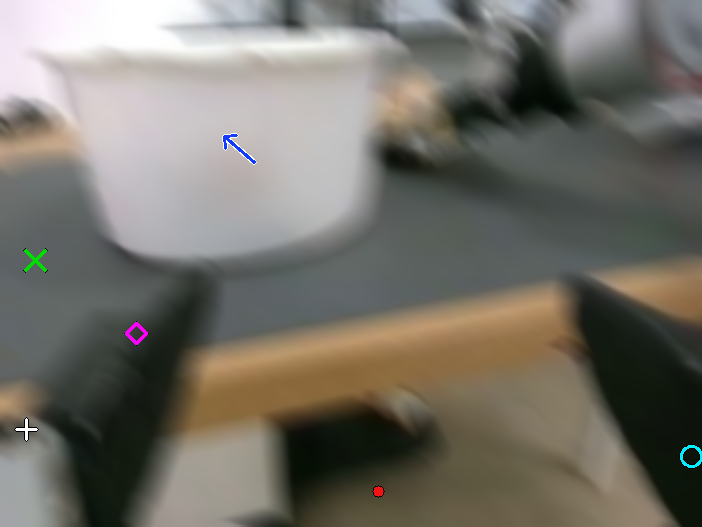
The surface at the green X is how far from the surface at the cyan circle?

About 13.8 inches

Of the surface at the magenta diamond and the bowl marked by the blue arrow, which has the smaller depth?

The surface at the magenta diamond

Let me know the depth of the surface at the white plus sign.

About 3.1 inches

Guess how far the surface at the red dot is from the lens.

About 47.9 inches

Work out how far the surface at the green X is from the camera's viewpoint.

About 12.1 inches

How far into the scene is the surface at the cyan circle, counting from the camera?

About 3.3 inches

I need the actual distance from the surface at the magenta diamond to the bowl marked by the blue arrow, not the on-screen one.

About 6.5 inches

